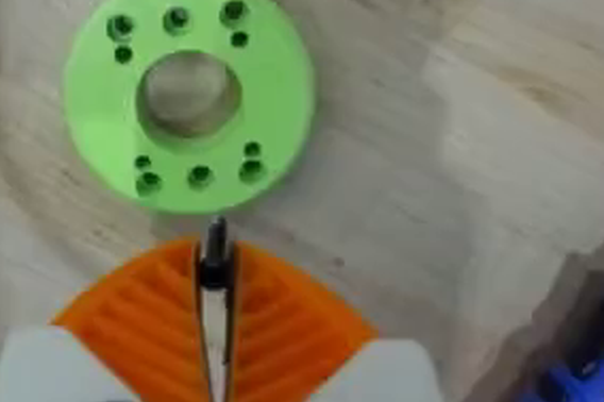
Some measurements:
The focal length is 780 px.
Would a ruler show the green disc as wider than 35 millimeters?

yep

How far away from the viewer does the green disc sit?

266 millimeters

